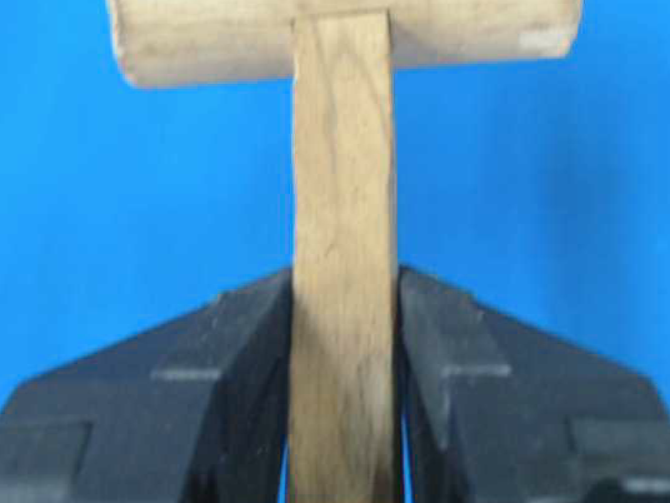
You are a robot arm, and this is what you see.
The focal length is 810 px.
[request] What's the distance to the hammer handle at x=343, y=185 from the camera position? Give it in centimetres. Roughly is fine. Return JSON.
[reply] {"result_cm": 13}
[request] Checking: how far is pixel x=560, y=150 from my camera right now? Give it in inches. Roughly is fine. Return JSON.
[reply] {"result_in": 10}
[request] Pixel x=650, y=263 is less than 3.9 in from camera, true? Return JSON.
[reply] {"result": false}
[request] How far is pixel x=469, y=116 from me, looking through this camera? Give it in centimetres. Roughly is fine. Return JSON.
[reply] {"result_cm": 27}
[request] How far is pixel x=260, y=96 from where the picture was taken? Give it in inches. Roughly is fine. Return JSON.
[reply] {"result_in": 11}
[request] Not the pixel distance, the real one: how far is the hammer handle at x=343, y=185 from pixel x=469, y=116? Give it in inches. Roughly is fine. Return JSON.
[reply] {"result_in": 6}
